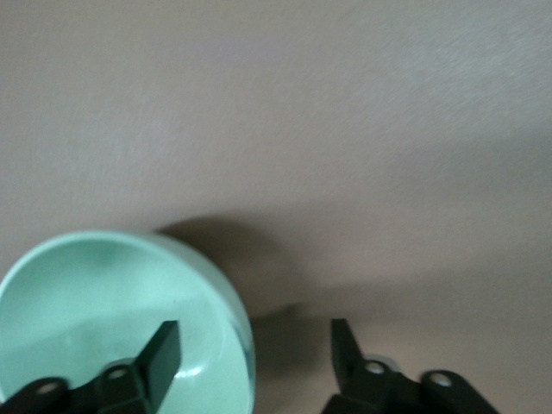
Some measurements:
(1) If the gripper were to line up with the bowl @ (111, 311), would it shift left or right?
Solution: left
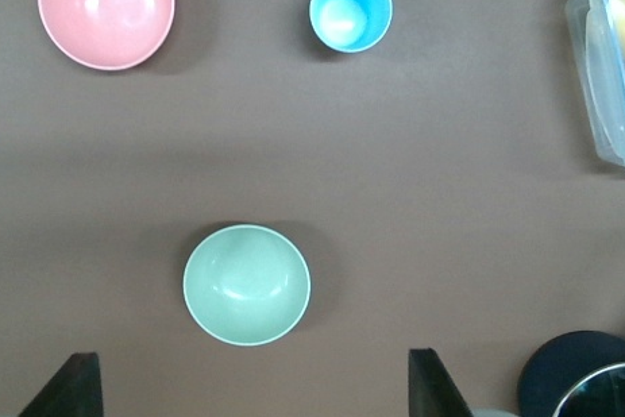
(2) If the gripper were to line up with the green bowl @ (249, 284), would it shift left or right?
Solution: left
